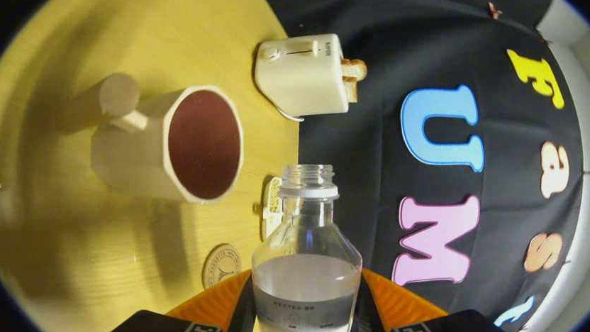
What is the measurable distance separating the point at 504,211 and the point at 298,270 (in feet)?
2.782

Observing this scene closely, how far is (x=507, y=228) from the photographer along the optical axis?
0.527m

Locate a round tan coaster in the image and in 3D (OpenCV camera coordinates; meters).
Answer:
[222,266], at (-0.091, 0.138, 0.249)

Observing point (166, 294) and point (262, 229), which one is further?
point (262, 229)

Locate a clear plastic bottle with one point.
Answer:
[306,282]

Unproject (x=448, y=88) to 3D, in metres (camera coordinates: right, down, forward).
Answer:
(0.533, -0.326, 0.649)

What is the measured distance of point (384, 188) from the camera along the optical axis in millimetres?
677

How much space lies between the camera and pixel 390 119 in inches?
27.47

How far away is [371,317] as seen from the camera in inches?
3.15

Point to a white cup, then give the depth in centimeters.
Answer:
(135, 158), 9.7 centimeters

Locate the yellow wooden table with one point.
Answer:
[84, 252]

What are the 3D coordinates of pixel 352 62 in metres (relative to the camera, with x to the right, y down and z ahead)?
(0.118, -0.258, 0.447)

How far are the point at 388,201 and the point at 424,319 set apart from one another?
2.118 ft

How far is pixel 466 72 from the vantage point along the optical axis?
630mm

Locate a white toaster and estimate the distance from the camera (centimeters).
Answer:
[301, 75], 38.2 centimeters

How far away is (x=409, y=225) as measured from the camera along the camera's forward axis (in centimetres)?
63.8

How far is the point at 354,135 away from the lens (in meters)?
0.725

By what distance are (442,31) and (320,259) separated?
3.564 feet

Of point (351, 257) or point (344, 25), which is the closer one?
point (351, 257)

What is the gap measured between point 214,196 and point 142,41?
21.1 cm

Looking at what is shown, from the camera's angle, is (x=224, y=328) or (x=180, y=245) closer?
(x=224, y=328)

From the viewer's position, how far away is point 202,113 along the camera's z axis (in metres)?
0.142
